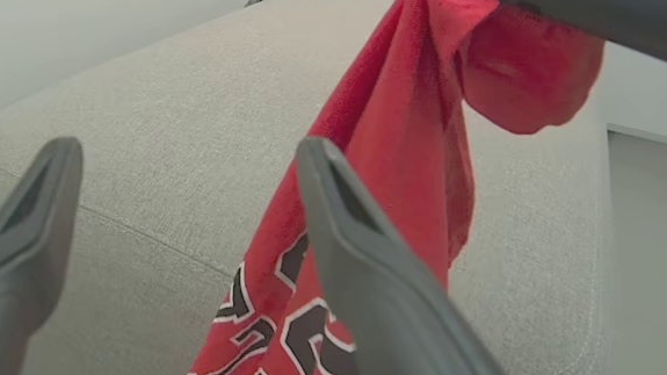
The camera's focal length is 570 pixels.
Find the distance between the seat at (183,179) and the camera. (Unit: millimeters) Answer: around 417 millimeters
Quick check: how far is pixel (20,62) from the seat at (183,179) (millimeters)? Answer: around 562 millimeters
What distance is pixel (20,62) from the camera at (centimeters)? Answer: around 79.5 centimeters
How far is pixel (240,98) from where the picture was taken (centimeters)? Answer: around 52.6 centimeters
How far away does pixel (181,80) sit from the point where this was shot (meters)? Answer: around 0.549 meters
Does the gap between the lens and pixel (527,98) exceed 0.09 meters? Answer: yep
